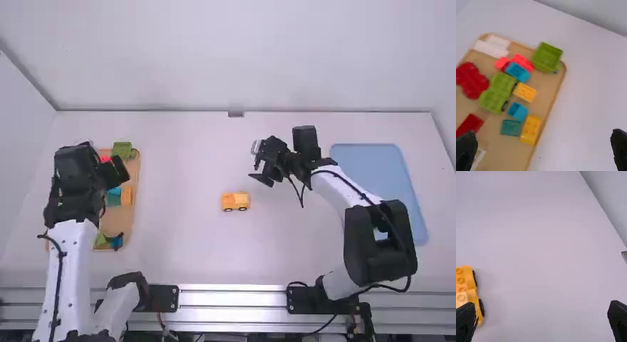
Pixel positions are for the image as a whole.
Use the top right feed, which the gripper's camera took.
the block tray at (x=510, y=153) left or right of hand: Left
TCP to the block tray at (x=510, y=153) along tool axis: 0.136 m
